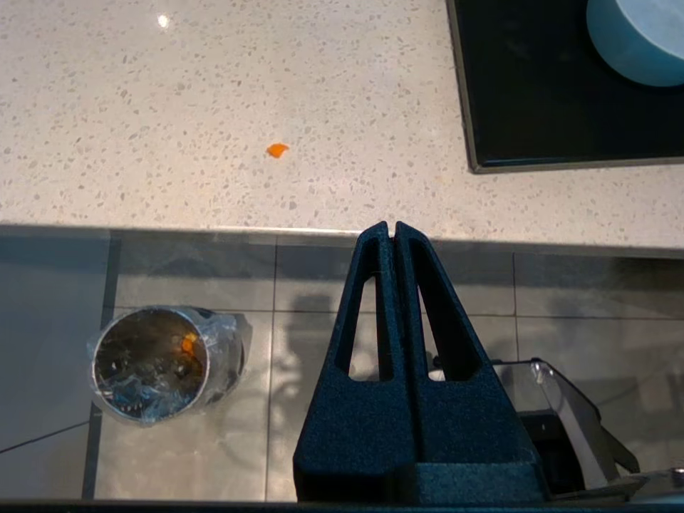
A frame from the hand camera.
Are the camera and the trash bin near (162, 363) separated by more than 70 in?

no

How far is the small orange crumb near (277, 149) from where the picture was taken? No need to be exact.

30 cm

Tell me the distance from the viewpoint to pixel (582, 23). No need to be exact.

33 cm

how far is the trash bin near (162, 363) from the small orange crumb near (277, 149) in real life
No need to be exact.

71 cm

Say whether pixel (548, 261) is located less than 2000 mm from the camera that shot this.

yes

